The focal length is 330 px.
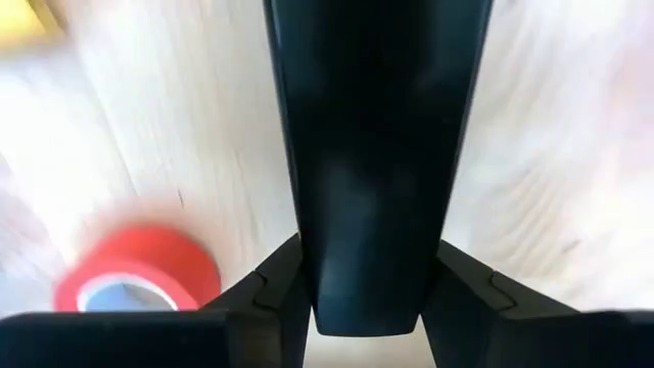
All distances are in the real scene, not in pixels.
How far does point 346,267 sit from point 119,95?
10.9cm

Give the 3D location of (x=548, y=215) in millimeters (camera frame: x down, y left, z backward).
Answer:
(13, -98, -146)

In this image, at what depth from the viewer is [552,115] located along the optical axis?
128 mm

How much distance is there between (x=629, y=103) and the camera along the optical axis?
0.126 m

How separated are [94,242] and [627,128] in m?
0.234

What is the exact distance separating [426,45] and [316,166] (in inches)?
1.11

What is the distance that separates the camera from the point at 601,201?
0.472 feet

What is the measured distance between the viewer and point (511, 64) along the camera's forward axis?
121 mm

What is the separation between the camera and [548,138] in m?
0.132

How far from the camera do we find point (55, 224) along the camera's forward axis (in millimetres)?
147

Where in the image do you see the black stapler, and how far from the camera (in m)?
[373,153], 0.062 m

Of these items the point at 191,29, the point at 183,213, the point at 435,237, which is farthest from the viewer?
the point at 183,213

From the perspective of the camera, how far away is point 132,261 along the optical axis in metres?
0.131

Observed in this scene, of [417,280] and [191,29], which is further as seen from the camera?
[191,29]

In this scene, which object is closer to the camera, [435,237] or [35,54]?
[435,237]

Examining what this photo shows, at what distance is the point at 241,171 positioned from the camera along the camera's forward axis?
137 millimetres

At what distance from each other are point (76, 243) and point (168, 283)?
5.4cm

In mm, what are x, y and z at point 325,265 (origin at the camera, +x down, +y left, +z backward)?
(19, 1, -79)
